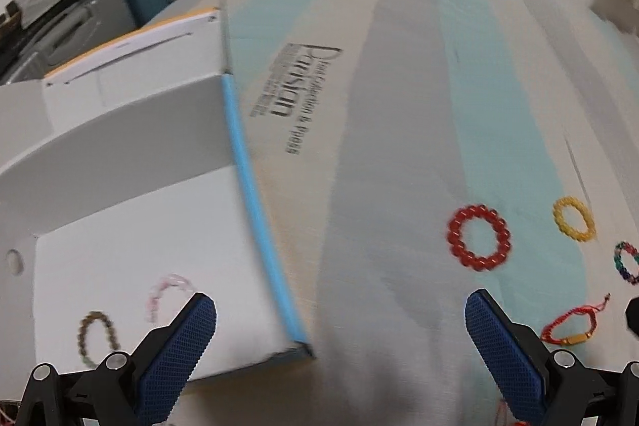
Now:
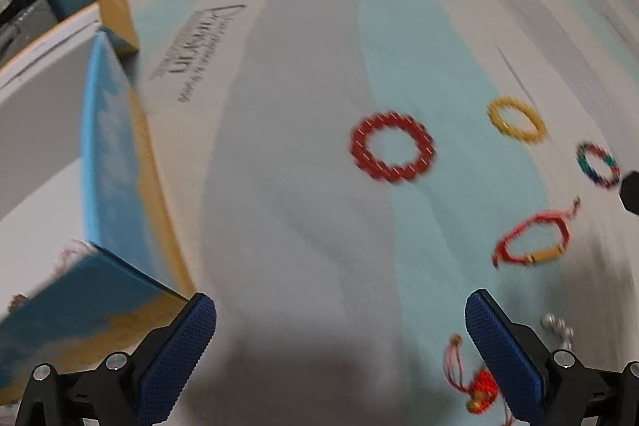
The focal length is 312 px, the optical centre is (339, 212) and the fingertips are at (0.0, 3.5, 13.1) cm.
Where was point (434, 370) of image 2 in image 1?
[484, 418]
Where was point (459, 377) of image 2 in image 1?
out of view
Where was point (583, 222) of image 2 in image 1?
[608, 314]
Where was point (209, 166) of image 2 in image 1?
[326, 233]
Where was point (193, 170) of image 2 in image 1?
[309, 233]
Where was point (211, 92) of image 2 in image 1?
[319, 149]
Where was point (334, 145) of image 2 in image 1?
[433, 230]
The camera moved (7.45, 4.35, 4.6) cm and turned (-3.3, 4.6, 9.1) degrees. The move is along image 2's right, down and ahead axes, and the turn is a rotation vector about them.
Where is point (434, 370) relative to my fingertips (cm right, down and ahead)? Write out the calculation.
Match in image 1: (484, 418)
Lens distortion: too large to triangulate
Depth by eye ≈ 18.1 cm
Right of the camera ≈ 6.3 cm
Down from the camera ≈ 10.5 cm
Offset = (right, down, depth) − fingertips = (6.3, 10.5, 18.1) − (0.0, 3.5, 13.1) = (6.3, 7.0, 5.0) cm
Between the fingers? no
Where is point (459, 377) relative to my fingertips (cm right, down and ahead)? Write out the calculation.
Match in image 1: out of view, so can't triangulate
Depth by eye ≈ 17.7 cm
Right of the camera ≈ 8.0 cm
Down from the camera ≈ 11.1 cm
Offset = (right, down, depth) − fingertips = (8.0, 11.1, 17.7) − (0.0, 3.5, 13.1) = (8.0, 7.6, 4.6) cm
Between the fingers? no
